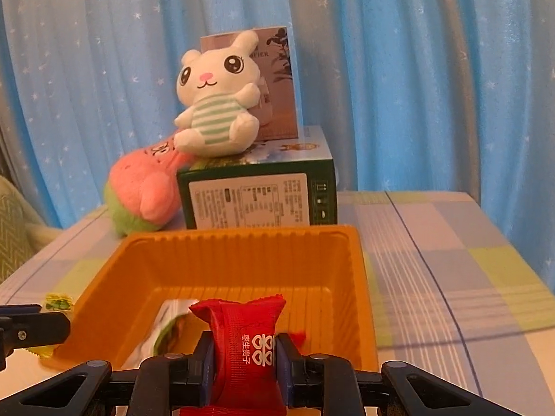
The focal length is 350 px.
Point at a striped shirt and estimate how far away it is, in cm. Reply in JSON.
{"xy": [215, 112], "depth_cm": 43.6}
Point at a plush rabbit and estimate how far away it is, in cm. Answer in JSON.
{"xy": [218, 88], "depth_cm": 42.9}
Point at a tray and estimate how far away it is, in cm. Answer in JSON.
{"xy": [312, 265], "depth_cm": 38.3}
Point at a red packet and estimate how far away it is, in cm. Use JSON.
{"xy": [244, 388], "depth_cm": 12.3}
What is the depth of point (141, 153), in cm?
57.5
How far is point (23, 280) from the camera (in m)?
0.509
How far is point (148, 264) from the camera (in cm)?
42.4
